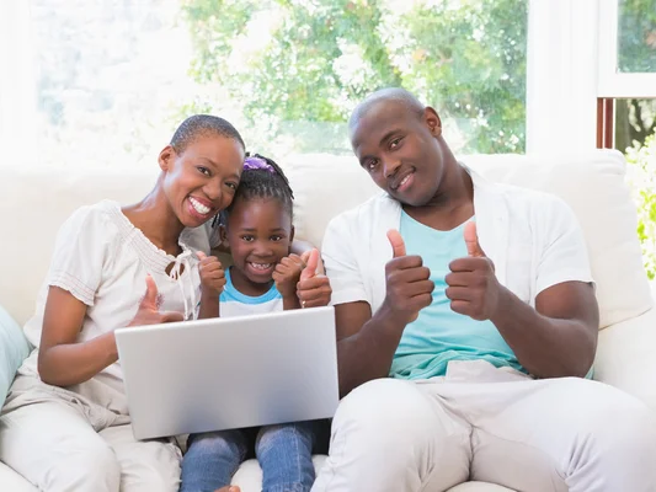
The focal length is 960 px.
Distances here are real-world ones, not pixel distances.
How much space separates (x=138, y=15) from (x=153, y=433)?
5.05ft

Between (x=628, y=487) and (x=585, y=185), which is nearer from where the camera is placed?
(x=628, y=487)

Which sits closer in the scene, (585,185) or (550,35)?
(585,185)

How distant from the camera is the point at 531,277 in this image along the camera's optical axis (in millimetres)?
1835

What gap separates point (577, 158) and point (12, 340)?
1.25m

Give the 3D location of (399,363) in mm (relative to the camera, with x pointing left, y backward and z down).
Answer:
(-136, -1816, 223)

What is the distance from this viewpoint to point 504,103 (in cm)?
282

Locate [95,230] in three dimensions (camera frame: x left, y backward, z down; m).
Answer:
(0.45, -1.82, -0.03)

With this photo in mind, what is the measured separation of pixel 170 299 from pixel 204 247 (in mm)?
175

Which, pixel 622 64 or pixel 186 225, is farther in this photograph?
pixel 622 64

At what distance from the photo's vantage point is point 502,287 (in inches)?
64.3

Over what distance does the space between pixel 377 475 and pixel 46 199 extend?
1.00 m

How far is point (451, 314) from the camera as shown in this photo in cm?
184

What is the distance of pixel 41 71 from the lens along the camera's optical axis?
2.81m

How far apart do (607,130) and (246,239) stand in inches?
54.7

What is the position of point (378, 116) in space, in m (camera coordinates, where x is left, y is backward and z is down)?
(-0.10, -1.88, -0.26)

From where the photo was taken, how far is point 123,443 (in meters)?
1.68

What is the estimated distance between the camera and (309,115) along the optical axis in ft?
9.25

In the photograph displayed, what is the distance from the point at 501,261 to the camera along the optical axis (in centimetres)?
183

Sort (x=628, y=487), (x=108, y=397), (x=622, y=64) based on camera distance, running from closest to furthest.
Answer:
(x=628, y=487), (x=108, y=397), (x=622, y=64)

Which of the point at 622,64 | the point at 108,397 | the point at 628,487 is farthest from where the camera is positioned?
the point at 622,64

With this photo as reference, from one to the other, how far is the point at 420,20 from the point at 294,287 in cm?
124

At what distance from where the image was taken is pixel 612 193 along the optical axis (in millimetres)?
2065
